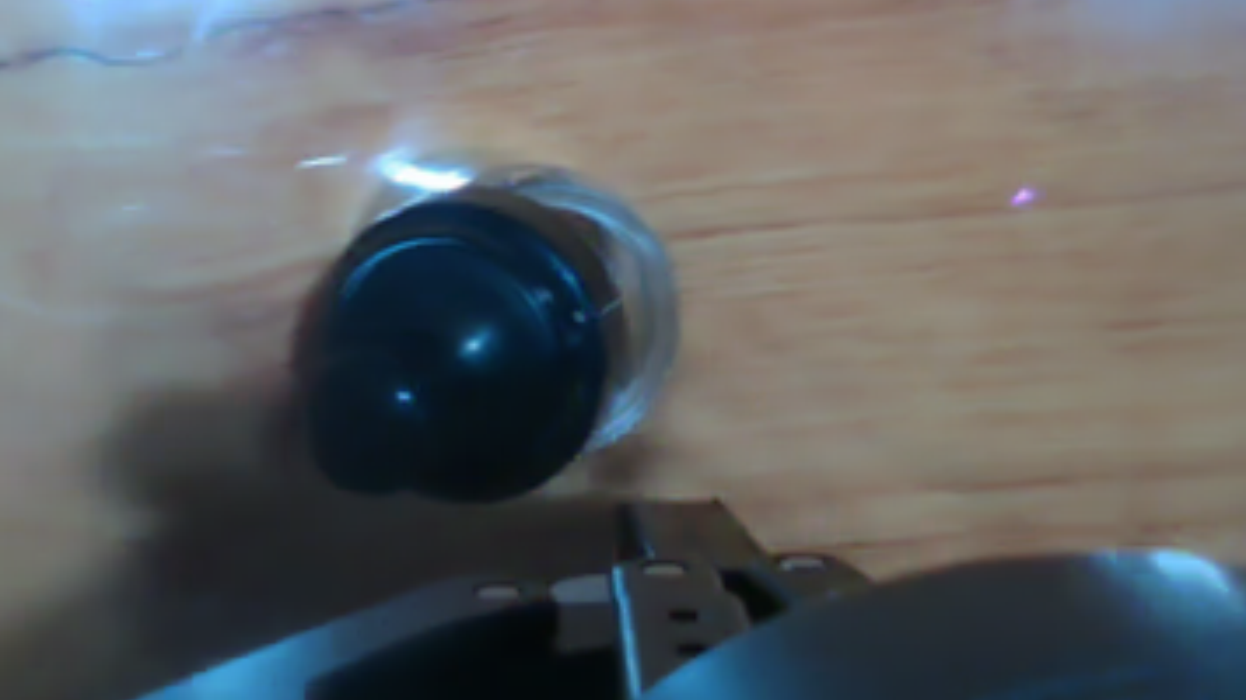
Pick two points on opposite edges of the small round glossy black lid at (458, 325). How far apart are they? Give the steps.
Actual size ≈ 6.1 cm
Edge pixels: (458, 194), (458, 498)
Size in pixels = 498 − 194 = 304 px
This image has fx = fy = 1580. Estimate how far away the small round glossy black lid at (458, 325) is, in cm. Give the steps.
Depth = focal length × actual size / size in pixels = 1580 × 6.1 / 304 = 31.7 cm
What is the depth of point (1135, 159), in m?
0.465
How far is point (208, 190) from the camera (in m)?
0.426
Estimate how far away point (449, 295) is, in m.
0.311
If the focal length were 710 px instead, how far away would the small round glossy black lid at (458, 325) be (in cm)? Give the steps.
Depth = focal length × actual size / size in pixels = 710 × 6.1 / 304 = 14.2 cm
